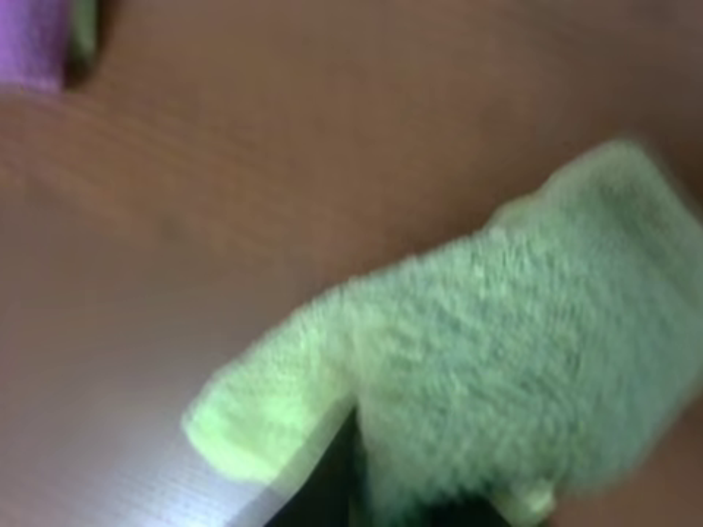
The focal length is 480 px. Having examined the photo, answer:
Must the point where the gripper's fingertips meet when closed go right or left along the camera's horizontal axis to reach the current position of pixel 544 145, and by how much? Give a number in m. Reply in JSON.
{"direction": "right", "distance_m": 0.106}

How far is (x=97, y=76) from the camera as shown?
32.2cm

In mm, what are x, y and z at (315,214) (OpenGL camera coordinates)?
(-20, 29, -280)

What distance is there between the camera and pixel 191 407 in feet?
0.863

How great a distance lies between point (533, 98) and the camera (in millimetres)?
279

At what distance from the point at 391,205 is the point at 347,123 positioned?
0.060 m

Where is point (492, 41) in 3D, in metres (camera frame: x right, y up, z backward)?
(0.090, 0.140, -0.291)

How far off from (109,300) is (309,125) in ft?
0.510

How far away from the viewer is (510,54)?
28.8cm

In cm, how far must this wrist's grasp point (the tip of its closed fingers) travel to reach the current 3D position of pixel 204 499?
19.7

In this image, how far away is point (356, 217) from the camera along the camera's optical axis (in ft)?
0.906

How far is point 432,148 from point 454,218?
0.150ft

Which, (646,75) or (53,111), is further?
(53,111)

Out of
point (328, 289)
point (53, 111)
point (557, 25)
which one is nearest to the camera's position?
point (328, 289)

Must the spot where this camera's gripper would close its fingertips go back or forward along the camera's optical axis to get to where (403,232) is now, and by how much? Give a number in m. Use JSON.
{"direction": "forward", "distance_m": 0.176}

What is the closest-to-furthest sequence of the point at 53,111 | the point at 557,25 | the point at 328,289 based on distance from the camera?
the point at 328,289 < the point at 557,25 < the point at 53,111

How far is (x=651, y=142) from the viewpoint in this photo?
26.2cm

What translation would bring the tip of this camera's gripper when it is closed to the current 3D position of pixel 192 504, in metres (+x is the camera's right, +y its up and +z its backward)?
(-0.089, -0.089, -0.156)

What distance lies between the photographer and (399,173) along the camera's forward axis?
0.916 ft

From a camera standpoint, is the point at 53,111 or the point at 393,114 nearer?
the point at 393,114

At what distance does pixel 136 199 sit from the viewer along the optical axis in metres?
0.297

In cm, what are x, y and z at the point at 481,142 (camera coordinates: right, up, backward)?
(7.8, 7.2, -27.7)

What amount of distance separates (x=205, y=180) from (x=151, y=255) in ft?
0.177

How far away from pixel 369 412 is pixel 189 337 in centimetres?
20.8

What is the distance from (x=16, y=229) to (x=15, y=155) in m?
0.050

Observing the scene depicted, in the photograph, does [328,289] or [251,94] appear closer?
[328,289]

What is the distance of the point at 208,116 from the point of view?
0.304 metres
